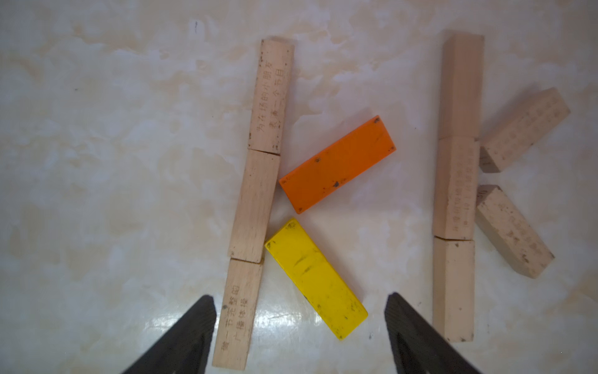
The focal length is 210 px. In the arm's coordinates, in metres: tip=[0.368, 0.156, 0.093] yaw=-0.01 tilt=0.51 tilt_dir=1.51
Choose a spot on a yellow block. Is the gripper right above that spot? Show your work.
Yellow block: at (291, 247)
Where the gripper would land: (295, 265)
Offset right in the picture ≈ -0.003 m
Offset up in the picture ≈ 0.012 m
Picture right, in the arm's axes = (cos(yaw), sin(yaw)) = (cos(-0.01), sin(-0.01)) = (1.000, -0.010)
Picture up, in the arm's axes = (-sin(yaw), cos(yaw)) = (0.010, 1.000)
Move = offset right × picture right + offset up × picture up = -0.003 × (1.000, -0.010) + 0.012 × (0.010, 1.000) = (-0.003, 0.012) m
Target = tip + move = (0.368, 0.156) + (-0.003, 0.012) = (0.365, 0.168) m
Length of the move = √((-0.003)² + 0.012²) = 0.012 m
Lined up (within 0.02 m)? 0.012 < 0.02, so yes
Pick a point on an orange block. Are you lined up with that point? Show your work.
Orange block: at (366, 144)
Where the gripper would land: (295, 265)
Offset right in the picture ≈ 0.053 m
Offset up in the picture ≈ 0.085 m
Picture right, in the arm's axes = (cos(yaw), sin(yaw)) = (cos(-0.01), sin(-0.01)) = (1.000, -0.010)
Picture up, in the arm's axes = (-sin(yaw), cos(yaw)) = (0.010, 1.000)
Move = offset right × picture right + offset up × picture up = 0.053 × (1.000, -0.010) + 0.085 × (0.010, 1.000) = (0.054, 0.084) m
Target = tip + move = (0.368, 0.156) + (0.054, 0.084) = (0.422, 0.240) m
Length of the move = √(0.054² + 0.084²) = 0.100 m
Lined up (within 0.02 m)? 0.100 ≥ 0.02, so no
